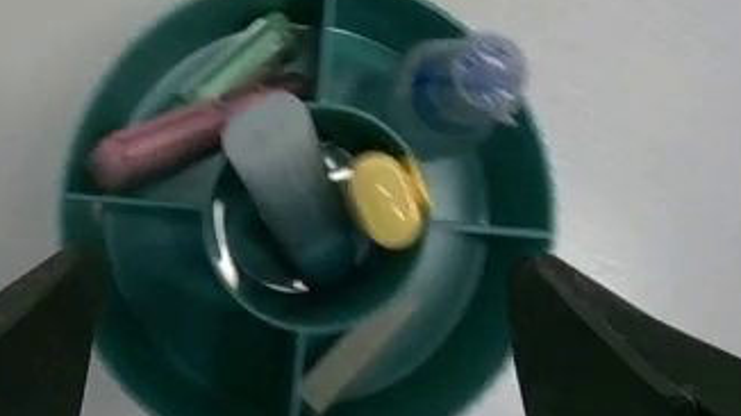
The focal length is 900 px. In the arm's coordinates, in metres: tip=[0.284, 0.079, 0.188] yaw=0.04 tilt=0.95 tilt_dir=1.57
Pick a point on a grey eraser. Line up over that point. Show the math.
Grey eraser: pixel (376, 346)
Where the gripper would land: (282, 250)
Error right in the picture ≈ 0.032 m
Error up in the picture ≈ -0.033 m
Picture right, in the arm's axes = (cos(yaw), sin(yaw)) = (cos(0.04), sin(0.04)) = (0.999, 0.040)
Picture up, in the arm's axes = (-sin(yaw), cos(yaw)) = (-0.040, 0.999)
Move = error right × picture right + error up × picture up = 0.032 × (0.999, 0.040) + (-0.033) × (-0.040, 0.999) = (0.033, -0.032) m
Goal = tip + move = (0.284, 0.079) + (0.033, -0.032) = (0.317, 0.047) m
Distance to move = √(0.033² + (-0.032)²) = 0.046 m
Lined up already (within 0.02 m)? 0.046 ≥ 0.02, so no
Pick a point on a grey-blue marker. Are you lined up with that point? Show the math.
Grey-blue marker: pixel (285, 180)
Where the gripper would land: (282, 250)
Error right in the picture ≈ 0.000 m
Error up in the picture ≈ 0.019 m
Picture right, in the arm's axes = (cos(yaw), sin(yaw)) = (cos(0.04), sin(0.04)) = (0.999, 0.040)
Picture up, in the arm's axes = (-sin(yaw), cos(yaw)) = (-0.040, 0.999)
Move = error right × picture right + error up × picture up = 0.000 × (0.999, 0.040) + 0.019 × (-0.040, 0.999) = (-0.001, 0.019) m
Goal = tip + move = (0.284, 0.079) + (-0.001, 0.019) = (0.283, 0.098) m
Distance to move = √((-0.001)² + 0.019²) = 0.019 m
Lined up (within 0.02 m)? 0.019 < 0.02, so yes
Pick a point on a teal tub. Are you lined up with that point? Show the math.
Teal tub: pixel (180, 358)
Where the gripper would land: (282, 250)
Error right in the picture ≈ -0.034 m
Error up in the picture ≈ -0.038 m
Picture right, in the arm's axes = (cos(yaw), sin(yaw)) = (cos(0.04), sin(0.04)) = (0.999, 0.040)
Picture up, in the arm's axes = (-sin(yaw), cos(yaw)) = (-0.040, 0.999)
Move = error right × picture right + error up × picture up = -0.034 × (0.999, 0.040) + (-0.038) × (-0.040, 0.999) = (-0.032, -0.039) m
Goal = tip + move = (0.284, 0.079) + (-0.032, -0.039) = (0.252, 0.040) m
Distance to move = √((-0.032)² + (-0.039)²) = 0.050 m
Lined up (within 0.02 m)? 0.050 ≥ 0.02, so no
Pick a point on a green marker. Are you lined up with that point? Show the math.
Green marker: pixel (251, 57)
Where the gripper would land: (282, 250)
Error right in the picture ≈ -0.009 m
Error up in the picture ≈ 0.064 m
Picture right, in the arm's axes = (cos(yaw), sin(yaw)) = (cos(0.04), sin(0.04)) = (0.999, 0.040)
Picture up, in the arm's axes = (-sin(yaw), cos(yaw)) = (-0.040, 0.999)
Move = error right × picture right + error up × picture up = -0.009 × (0.999, 0.040) + 0.064 × (-0.040, 0.999) = (-0.012, 0.064) m
Goal = tip + move = (0.284, 0.079) + (-0.012, 0.064) = (0.272, 0.143) m
Distance to move = √((-0.012)² + 0.064²) = 0.065 m
Lined up (within 0.02 m)? 0.065 ≥ 0.02, so no
